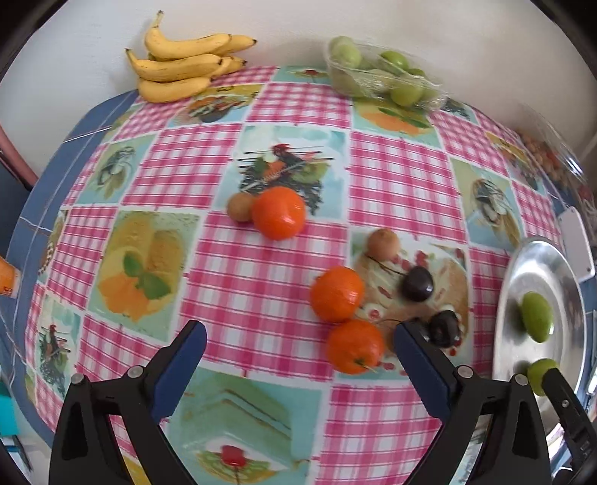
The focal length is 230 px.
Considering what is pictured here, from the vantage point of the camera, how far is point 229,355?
0.490 feet

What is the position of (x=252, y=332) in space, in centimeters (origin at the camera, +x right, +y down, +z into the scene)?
(-3.3, 6.5, 15.7)

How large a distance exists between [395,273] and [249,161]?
0.17 metres

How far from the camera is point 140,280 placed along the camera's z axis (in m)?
0.17

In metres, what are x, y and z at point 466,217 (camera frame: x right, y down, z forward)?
(0.176, -0.029, 0.197)

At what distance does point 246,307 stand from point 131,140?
0.31 meters

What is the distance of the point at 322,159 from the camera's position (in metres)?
0.23

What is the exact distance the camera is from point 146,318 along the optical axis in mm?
160

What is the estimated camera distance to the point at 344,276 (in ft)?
0.47

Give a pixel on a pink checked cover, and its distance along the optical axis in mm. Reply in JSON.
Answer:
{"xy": [261, 270], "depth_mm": 177}

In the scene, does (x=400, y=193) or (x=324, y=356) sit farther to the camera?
(x=400, y=193)

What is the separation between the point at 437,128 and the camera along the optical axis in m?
0.26

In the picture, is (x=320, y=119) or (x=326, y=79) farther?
(x=326, y=79)

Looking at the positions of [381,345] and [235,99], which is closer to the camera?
[381,345]

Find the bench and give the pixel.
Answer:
[37,209]

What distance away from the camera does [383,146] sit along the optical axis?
0.23m

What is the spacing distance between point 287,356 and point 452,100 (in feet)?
1.60

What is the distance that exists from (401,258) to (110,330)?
0.27 metres

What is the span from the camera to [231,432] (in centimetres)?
12.2
